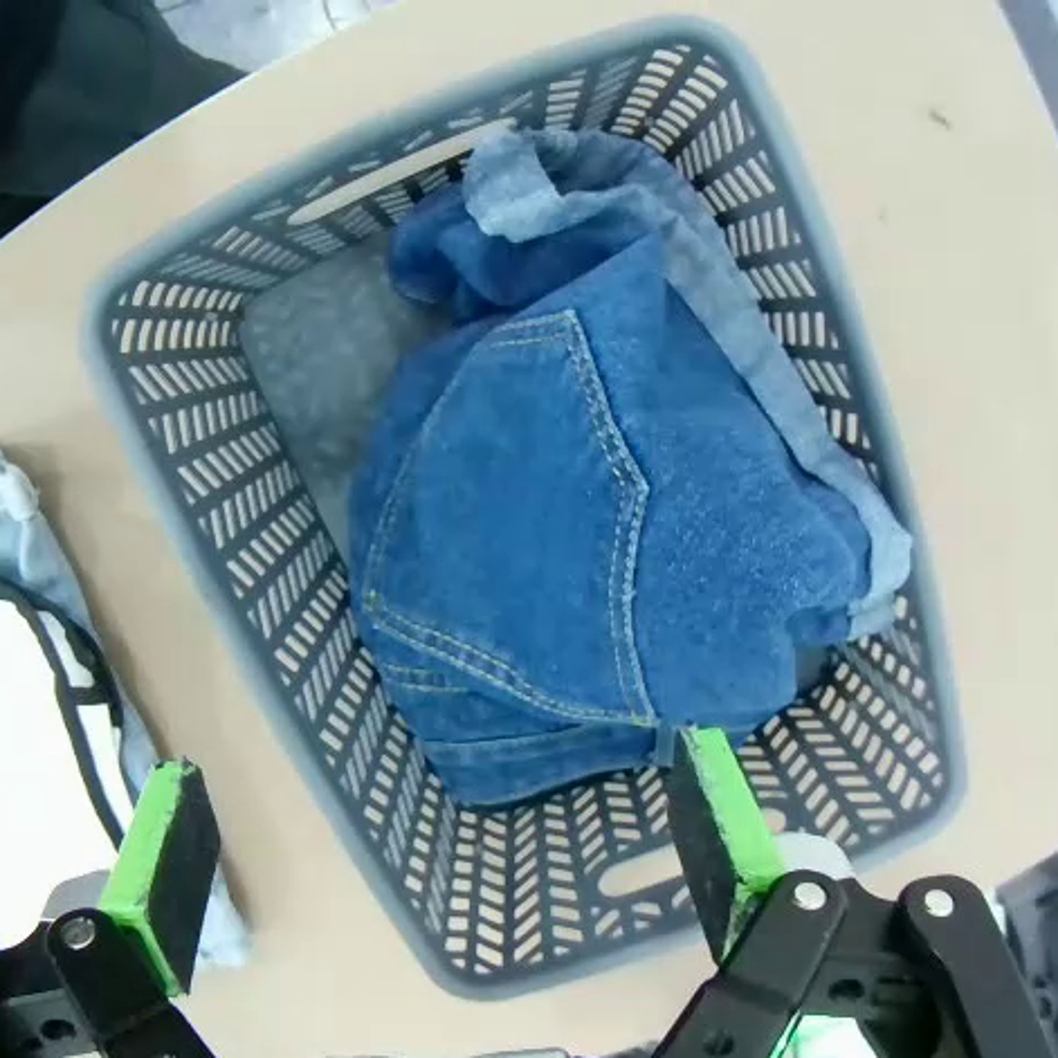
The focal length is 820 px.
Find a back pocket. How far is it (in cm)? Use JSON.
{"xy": [511, 522], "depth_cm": 26.6}
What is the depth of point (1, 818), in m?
0.37
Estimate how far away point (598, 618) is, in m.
0.23
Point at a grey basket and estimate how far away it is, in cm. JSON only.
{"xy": [495, 897], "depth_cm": 34.8}
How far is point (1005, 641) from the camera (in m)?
0.39
